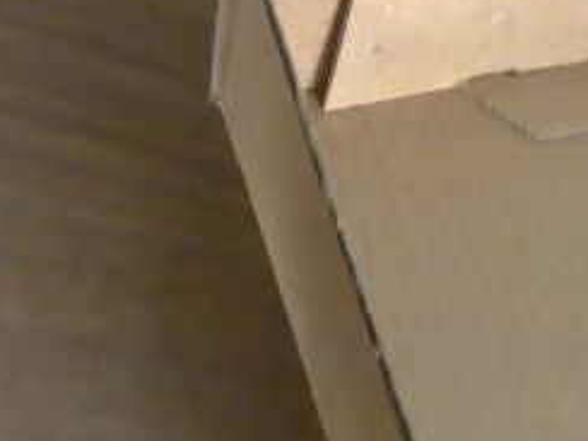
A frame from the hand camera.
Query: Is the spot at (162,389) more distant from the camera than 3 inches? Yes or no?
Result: yes
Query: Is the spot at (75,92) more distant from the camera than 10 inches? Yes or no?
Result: no
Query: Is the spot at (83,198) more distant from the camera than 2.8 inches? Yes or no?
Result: yes
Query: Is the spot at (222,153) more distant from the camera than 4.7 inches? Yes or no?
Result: yes
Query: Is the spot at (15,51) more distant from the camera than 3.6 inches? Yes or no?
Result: yes
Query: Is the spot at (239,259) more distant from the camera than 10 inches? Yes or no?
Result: no
